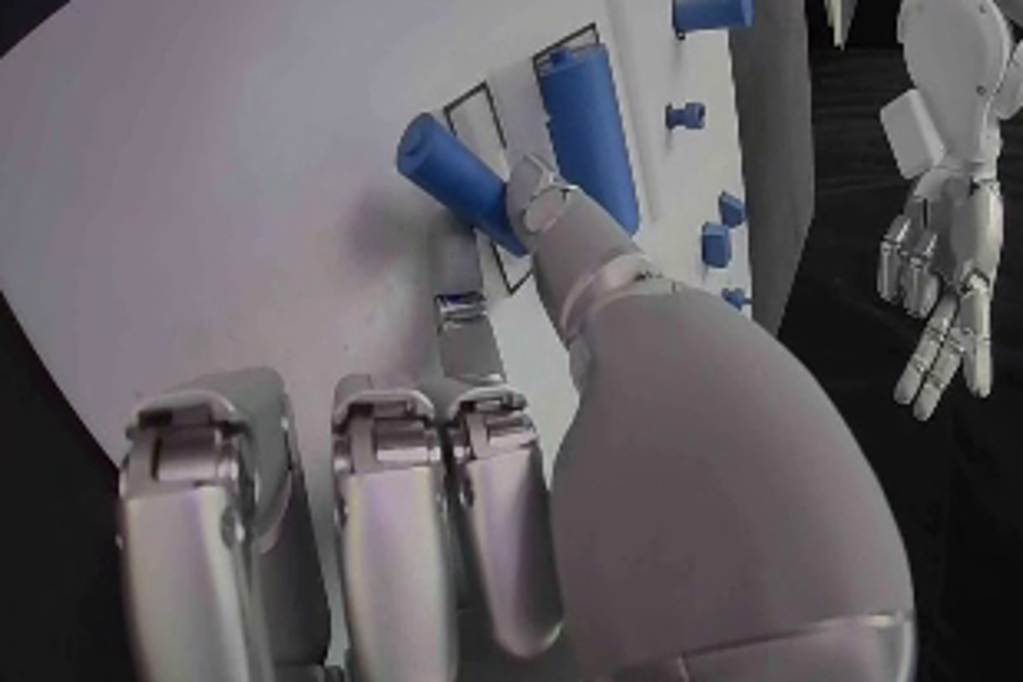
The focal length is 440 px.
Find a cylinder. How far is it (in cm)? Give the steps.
Pixel: (577, 117)
Endpoints: (553, 144), (625, 129)
Span in the image = sqrt((625 - 553)^2 + (144 - 129)^2) = 74 px
Actual span ≈ 2.6 cm
Distance = focal length * actual span / span in the image = 440 * 2.6 / 74 = 15.5 cm
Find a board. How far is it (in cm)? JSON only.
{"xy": [220, 130], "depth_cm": 8.4}
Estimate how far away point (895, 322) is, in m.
0.864
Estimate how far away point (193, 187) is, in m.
0.081
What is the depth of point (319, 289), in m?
0.110
